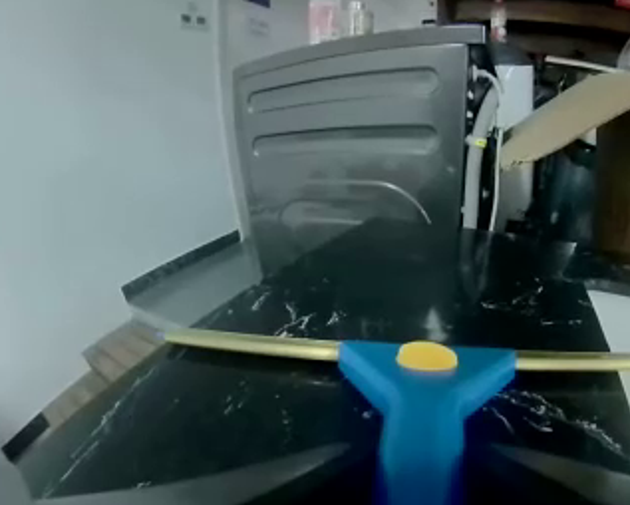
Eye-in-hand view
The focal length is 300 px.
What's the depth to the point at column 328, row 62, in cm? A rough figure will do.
About 53 centimetres

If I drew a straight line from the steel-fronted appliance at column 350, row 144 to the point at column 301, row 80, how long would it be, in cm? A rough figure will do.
About 17 centimetres

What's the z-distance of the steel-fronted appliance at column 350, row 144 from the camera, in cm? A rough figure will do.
About 56 centimetres

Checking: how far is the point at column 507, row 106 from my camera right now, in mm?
About 928 millimetres

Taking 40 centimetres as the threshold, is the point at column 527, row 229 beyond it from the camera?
Yes

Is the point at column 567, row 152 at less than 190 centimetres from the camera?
Yes

